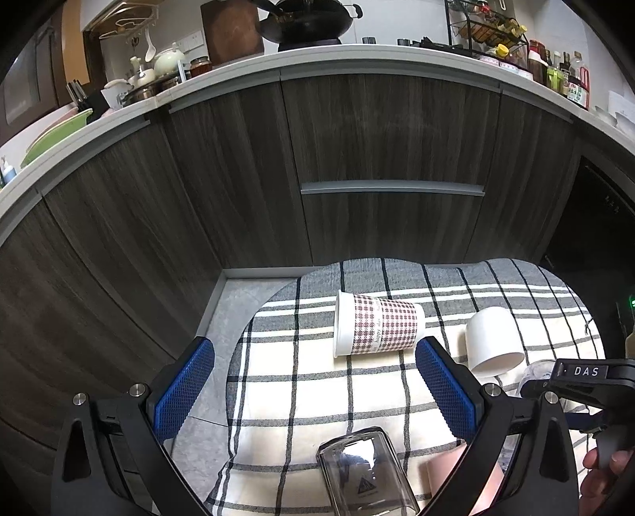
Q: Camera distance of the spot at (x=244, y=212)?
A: 774 millimeters
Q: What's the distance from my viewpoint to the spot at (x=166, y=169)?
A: 601 millimeters
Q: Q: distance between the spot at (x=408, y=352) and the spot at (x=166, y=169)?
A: 773 millimeters
